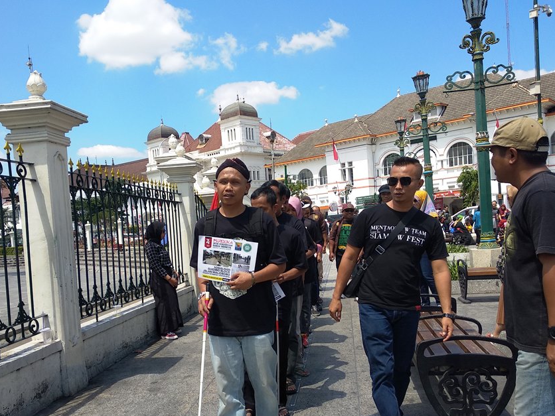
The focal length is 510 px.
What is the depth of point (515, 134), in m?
1.925
